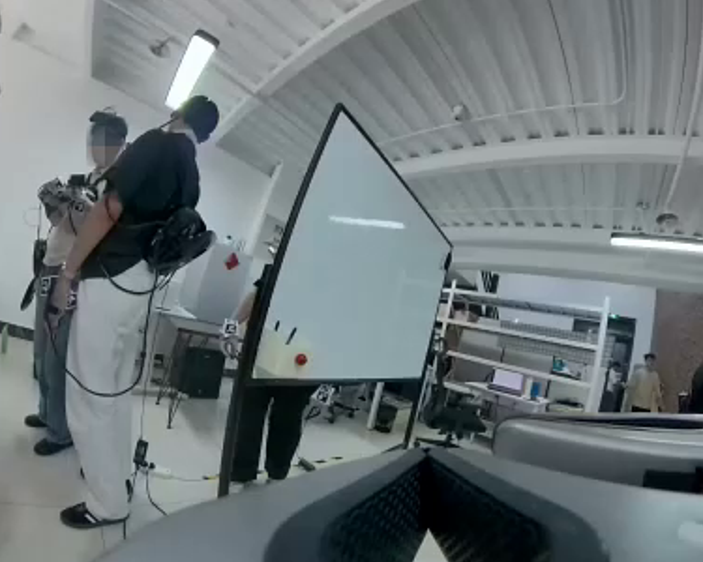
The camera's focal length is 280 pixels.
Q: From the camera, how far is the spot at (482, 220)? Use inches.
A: 144.2 inches
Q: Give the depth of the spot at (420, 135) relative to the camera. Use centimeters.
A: 254.6 centimeters
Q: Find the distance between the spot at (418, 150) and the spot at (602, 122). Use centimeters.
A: 172.4 centimeters
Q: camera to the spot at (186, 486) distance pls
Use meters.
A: 1.216 meters
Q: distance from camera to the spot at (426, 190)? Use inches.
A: 136.7 inches
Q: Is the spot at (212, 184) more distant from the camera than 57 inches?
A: yes
